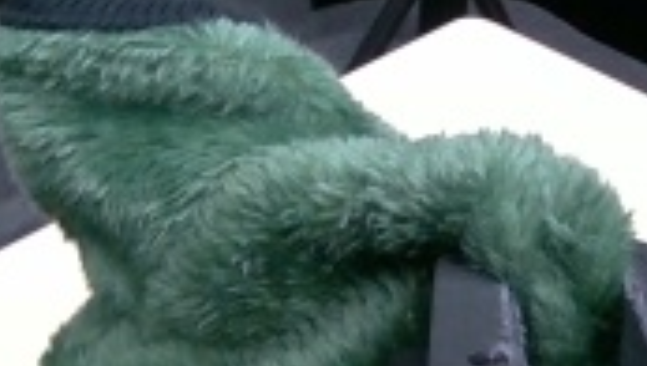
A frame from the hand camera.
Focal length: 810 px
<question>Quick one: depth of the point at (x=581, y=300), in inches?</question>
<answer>3.6</answer>
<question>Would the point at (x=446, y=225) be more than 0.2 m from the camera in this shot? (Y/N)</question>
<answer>N</answer>
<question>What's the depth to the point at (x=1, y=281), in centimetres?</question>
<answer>50.6</answer>
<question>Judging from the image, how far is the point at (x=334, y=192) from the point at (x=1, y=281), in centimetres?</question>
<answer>45.0</answer>
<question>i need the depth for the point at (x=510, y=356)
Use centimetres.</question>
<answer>7.8</answer>
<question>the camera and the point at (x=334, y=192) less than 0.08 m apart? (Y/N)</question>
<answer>N</answer>
